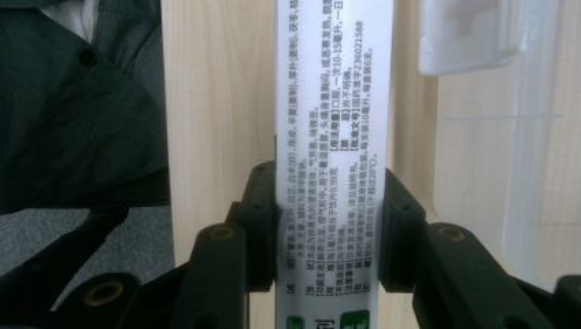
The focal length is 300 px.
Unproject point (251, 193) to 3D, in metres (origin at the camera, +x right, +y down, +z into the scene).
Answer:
(-0.011, 0.008, 0.083)

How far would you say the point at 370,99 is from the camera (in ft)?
0.254

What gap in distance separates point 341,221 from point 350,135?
0.076ft

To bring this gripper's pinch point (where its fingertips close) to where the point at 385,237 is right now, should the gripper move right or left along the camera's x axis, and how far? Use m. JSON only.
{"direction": "right", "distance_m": 0.017}

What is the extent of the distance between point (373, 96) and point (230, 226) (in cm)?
4.9

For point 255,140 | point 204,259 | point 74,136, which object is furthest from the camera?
point 74,136

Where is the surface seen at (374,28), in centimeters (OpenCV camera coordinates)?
(2.2, -3.5, 7.5)

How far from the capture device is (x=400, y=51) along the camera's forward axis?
232mm

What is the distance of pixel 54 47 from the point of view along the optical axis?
0.863 feet

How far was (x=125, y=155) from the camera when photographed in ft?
1.068

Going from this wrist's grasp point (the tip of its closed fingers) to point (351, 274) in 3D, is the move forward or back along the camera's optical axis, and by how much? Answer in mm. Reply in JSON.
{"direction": "back", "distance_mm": 29}

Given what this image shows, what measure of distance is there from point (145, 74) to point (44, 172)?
0.451ft

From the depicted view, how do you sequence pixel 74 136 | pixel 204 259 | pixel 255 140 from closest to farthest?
pixel 204 259
pixel 255 140
pixel 74 136

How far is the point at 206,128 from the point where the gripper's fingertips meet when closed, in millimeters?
147

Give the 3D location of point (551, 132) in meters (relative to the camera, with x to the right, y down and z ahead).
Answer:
(0.221, -0.028, 0.248)

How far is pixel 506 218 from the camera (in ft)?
0.858

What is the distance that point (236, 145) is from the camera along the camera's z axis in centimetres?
23.8

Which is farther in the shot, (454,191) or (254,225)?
(454,191)

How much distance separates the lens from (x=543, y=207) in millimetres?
261

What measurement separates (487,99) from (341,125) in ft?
0.737

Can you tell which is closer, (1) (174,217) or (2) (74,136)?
(1) (174,217)

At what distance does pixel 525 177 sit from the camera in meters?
0.255

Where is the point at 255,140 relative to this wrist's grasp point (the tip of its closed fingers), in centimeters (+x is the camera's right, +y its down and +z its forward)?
(-3.6, -2.8, 12.6)

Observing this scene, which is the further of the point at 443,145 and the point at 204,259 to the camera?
the point at 443,145

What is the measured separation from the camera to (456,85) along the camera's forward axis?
0.238 metres

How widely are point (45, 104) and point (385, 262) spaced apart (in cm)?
32.2

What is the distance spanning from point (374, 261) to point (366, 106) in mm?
43
